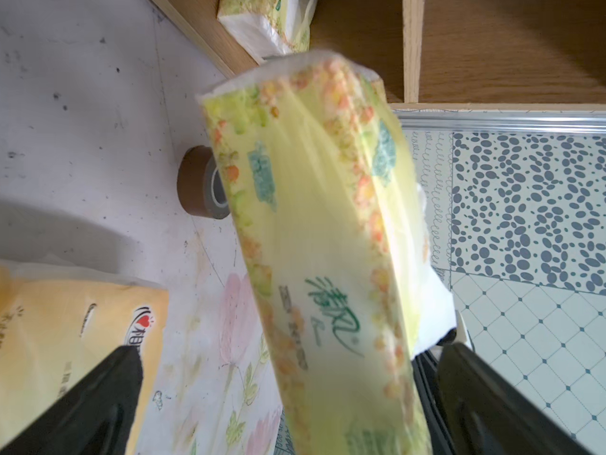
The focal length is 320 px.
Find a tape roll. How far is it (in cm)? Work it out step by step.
Position in the image: (199, 186)
Opposite edges: (189, 149), (207, 217)
Size in pixels = sqrt((207 - 189)^2 + (217 - 149)^2) = 70 px
True size ≈ 5.4 cm
Depth = focal length * true size / size in pixels = 320 * 5.4 / 70 = 24.7 cm
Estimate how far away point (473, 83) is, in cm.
26.3
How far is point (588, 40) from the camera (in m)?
0.240
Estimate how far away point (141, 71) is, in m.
0.214
